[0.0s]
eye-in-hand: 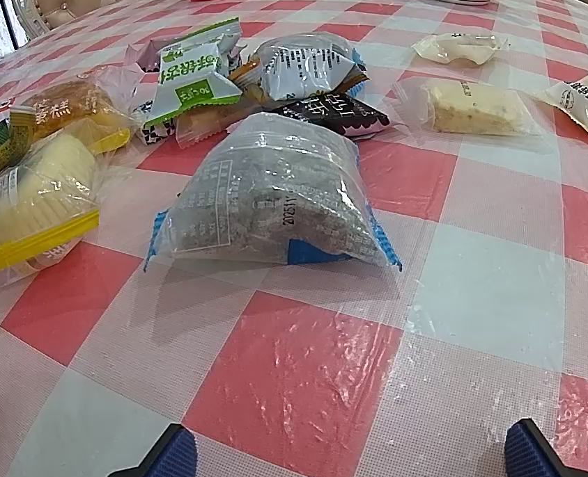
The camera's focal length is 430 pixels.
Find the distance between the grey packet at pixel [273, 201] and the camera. Looks like 144 mm.
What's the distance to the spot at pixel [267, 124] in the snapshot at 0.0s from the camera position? It's roughly 168 mm from the lens.
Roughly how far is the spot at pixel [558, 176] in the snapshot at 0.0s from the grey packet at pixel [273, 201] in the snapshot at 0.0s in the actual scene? The distance is about 152 mm.
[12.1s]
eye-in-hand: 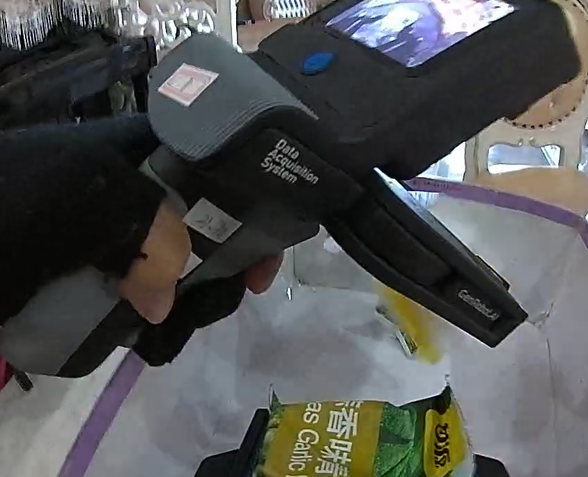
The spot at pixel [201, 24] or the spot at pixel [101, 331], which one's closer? Going with the spot at pixel [101, 331].
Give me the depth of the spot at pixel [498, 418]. Roughly 264 mm.
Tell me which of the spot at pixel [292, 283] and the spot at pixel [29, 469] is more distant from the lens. The spot at pixel [29, 469].
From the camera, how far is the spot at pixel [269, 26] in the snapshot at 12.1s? I'd say 2616 mm.
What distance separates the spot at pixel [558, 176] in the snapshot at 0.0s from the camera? Its depth is about 193 mm.
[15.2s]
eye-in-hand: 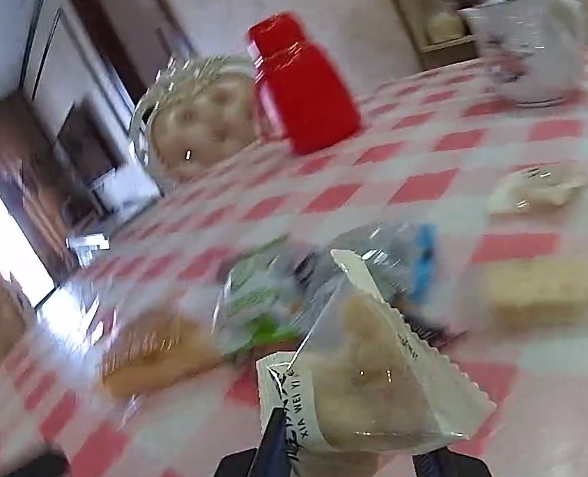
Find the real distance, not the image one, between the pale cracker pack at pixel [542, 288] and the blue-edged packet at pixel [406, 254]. Just about 87 mm.
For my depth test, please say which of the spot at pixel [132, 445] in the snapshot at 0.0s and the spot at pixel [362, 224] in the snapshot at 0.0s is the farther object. My answer is the spot at pixel [362, 224] in the snapshot at 0.0s.
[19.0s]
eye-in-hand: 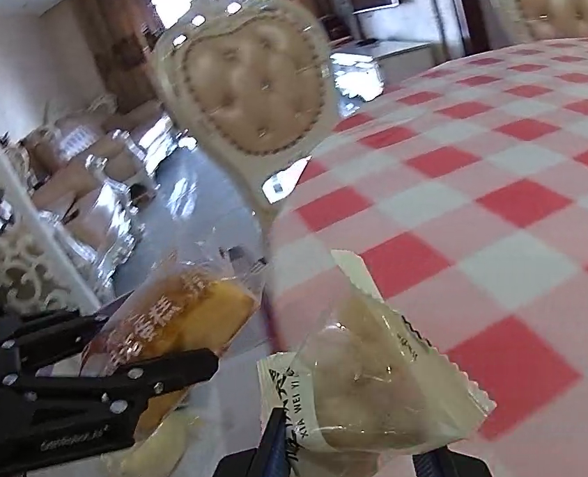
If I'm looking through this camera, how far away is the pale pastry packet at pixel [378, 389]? Looks like 96 mm.
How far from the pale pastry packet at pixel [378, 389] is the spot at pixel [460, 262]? It's about 181 mm.
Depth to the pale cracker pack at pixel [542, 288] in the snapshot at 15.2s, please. The pale cracker pack at pixel [542, 288] in the snapshot at 15.2s sits about 180 mm away.
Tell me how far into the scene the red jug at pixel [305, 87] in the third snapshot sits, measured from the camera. It's about 645 mm away.
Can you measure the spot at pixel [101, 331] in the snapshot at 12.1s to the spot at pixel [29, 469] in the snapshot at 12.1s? My estimate is 1313 mm.
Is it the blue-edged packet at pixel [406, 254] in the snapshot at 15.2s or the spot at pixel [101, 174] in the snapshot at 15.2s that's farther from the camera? That would be the spot at pixel [101, 174] in the snapshot at 15.2s.
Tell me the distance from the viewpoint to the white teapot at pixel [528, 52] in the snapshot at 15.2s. Roughly 409 mm from the viewpoint.
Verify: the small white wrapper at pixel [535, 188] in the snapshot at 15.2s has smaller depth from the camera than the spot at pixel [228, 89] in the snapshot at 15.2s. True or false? true
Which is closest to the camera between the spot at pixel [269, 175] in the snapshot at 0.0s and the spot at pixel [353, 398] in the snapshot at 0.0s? That's the spot at pixel [353, 398] in the snapshot at 0.0s.
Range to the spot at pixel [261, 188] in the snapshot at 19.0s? 1175 mm from the camera.
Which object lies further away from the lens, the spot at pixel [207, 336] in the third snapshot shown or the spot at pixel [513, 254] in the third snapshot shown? My answer is the spot at pixel [207, 336] in the third snapshot shown.
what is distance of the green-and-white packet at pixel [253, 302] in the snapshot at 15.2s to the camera 251 mm from the camera.
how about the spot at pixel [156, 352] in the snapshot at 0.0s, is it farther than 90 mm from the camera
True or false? true
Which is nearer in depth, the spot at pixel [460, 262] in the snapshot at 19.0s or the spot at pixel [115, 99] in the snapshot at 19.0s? It looks like the spot at pixel [460, 262] in the snapshot at 19.0s is nearer.
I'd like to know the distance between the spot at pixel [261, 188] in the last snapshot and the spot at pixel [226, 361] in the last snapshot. approx 777 mm
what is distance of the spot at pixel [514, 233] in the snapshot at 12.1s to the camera It's 318 mm away.
